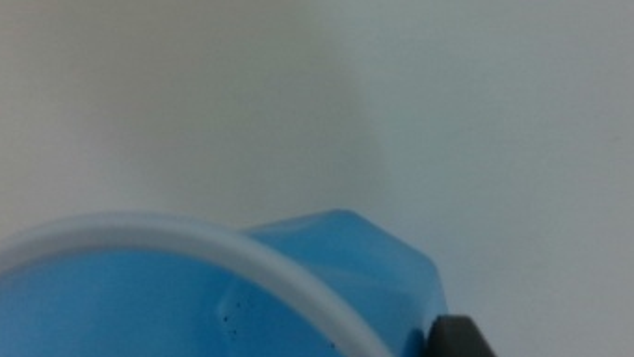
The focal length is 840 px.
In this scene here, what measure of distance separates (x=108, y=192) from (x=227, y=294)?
0.131ft

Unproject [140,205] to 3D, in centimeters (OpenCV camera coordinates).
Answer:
(-4.1, 0.6, 19.6)

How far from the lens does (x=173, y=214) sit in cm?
19.4

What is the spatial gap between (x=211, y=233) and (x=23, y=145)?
2.00 inches

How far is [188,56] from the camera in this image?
0.189 metres

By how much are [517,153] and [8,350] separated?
10.8 cm

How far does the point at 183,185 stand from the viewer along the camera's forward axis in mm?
193

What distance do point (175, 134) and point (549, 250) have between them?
0.086m

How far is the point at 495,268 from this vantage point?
0.180m

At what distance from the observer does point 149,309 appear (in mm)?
173

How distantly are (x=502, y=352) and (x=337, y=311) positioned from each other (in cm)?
4.0

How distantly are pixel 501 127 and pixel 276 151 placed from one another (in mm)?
50

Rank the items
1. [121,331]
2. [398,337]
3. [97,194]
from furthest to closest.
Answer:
[97,194], [121,331], [398,337]

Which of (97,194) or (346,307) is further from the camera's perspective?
(97,194)

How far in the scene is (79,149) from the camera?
197 mm

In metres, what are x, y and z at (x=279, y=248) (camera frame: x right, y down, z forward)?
(-0.008, 0.015, 0.183)

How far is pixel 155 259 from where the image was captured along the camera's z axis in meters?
0.182

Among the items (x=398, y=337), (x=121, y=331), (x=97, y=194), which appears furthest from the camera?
(x=97, y=194)

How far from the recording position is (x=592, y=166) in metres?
0.173

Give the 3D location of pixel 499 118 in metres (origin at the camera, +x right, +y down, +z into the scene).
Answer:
(0.039, -0.013, 0.176)

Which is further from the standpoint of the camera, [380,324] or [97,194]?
[97,194]

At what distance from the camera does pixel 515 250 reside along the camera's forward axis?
0.585ft
